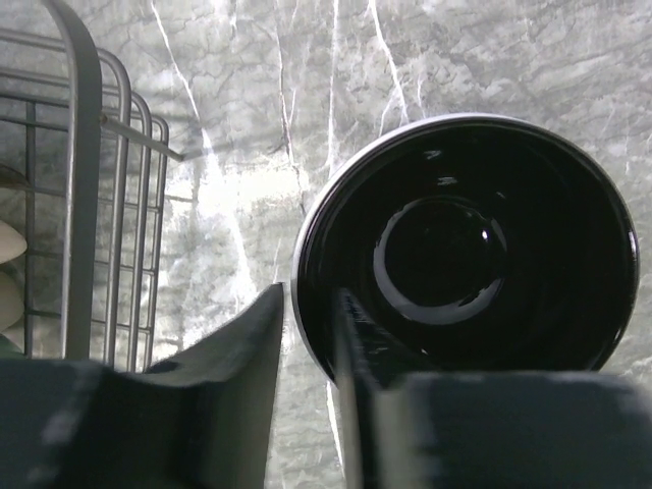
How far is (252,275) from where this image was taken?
21.2cm

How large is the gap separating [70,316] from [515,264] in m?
0.16

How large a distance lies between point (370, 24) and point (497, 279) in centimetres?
13.1

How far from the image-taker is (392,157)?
0.13m

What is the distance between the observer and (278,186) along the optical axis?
7.97 inches

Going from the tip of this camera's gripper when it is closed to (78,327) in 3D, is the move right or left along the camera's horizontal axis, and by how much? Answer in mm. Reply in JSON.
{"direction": "left", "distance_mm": 56}

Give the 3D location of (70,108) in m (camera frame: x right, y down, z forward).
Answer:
(-0.056, -0.030, 0.086)

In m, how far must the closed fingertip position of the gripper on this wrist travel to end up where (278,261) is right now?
0.06

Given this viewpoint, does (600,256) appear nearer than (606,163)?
Yes

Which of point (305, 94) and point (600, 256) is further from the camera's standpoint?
point (305, 94)

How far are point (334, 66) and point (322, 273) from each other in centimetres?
10.7

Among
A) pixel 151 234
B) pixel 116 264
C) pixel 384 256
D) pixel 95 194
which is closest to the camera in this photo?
pixel 95 194

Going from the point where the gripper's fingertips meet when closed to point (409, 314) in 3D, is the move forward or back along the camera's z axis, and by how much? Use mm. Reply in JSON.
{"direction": "forward", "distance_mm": 32}

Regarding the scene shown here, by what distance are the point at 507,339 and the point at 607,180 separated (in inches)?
2.91

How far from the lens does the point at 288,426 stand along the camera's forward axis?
227 mm

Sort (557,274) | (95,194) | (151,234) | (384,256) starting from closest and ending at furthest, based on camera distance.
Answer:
(95,194)
(557,274)
(384,256)
(151,234)

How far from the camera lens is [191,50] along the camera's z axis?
0.19 metres

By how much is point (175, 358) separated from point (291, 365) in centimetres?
14.6

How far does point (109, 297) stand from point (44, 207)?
4.55 inches

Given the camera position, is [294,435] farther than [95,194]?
Yes

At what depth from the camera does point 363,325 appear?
0.333 feet

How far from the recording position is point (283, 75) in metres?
0.19

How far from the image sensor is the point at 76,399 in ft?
0.11

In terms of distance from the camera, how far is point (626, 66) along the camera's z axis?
18.5 cm

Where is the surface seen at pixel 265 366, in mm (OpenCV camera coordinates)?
(-16, 32, 107)

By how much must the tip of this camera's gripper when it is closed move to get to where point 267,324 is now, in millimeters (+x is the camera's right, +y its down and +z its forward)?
(-10, 3, -42)

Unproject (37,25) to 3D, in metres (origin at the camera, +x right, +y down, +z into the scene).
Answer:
(-0.140, -0.108, 0.193)
